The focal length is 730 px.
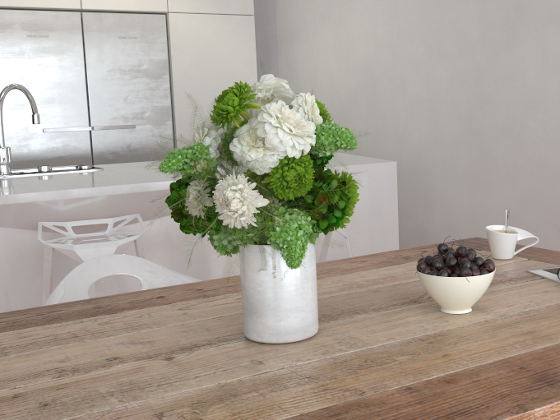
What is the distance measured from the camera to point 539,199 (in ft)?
11.0

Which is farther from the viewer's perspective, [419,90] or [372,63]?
[372,63]

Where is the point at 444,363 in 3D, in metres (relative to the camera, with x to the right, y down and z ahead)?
(0.24, 0.23, 1.08)

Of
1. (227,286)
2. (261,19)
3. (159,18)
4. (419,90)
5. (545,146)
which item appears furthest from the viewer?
(261,19)

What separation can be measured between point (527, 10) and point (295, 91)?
221cm

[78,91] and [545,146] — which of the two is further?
[78,91]

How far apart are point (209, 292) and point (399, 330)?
0.50 meters

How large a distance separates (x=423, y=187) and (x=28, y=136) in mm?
2406

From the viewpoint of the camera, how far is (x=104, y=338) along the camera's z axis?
4.27ft

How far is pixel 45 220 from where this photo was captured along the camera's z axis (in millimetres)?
2783

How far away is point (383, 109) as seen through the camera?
4.33 meters

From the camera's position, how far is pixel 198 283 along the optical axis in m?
1.69

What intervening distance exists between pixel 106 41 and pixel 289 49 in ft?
4.30

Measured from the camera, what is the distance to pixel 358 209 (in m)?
3.39

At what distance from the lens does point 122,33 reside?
4721 millimetres

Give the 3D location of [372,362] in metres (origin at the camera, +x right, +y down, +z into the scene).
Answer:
(0.14, 0.23, 1.10)

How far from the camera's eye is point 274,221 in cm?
108

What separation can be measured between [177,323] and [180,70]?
12.3ft

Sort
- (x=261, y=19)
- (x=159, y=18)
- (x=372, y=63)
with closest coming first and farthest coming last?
(x=372, y=63) → (x=159, y=18) → (x=261, y=19)

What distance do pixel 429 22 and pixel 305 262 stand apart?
299 centimetres

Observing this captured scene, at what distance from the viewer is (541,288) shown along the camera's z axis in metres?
1.49

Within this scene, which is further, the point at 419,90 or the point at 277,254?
the point at 419,90

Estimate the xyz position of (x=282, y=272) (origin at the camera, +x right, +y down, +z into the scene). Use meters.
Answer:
(0.00, 0.10, 1.19)
